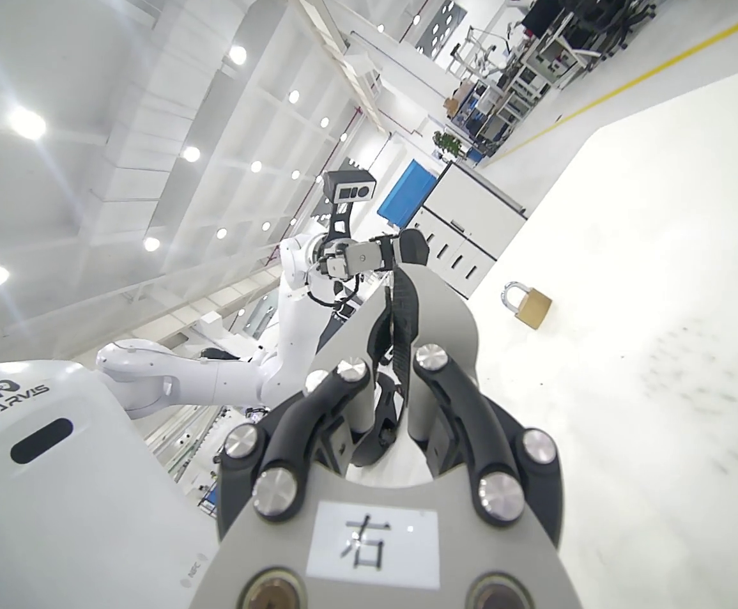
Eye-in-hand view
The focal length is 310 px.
From the lens, the spot at pixel (675,16) is about 6.4 feet away.
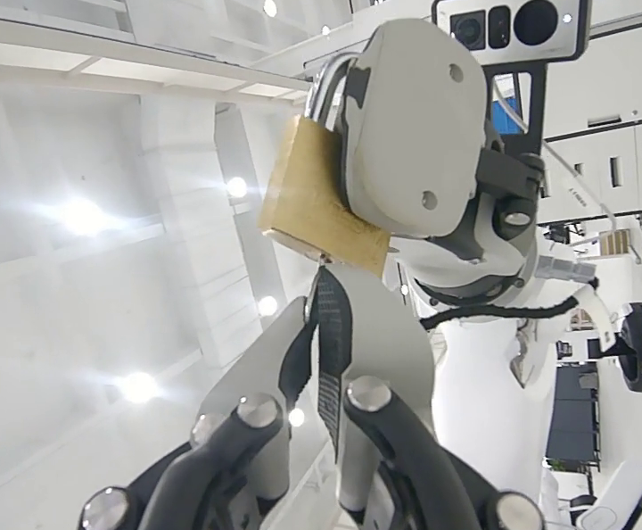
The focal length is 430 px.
From the lens, the shackle near (327,90) is about 0.4 feet away.
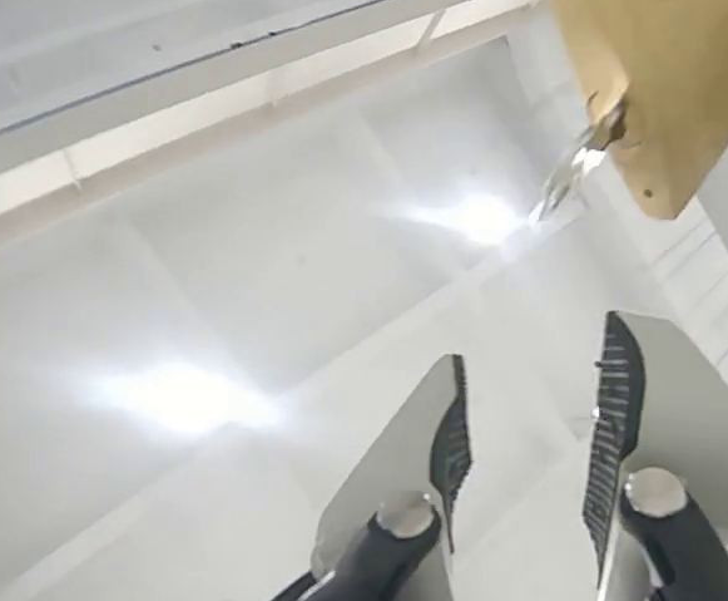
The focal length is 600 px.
From the lens, the spot at pixel (238,275) is about 10.1 feet away.
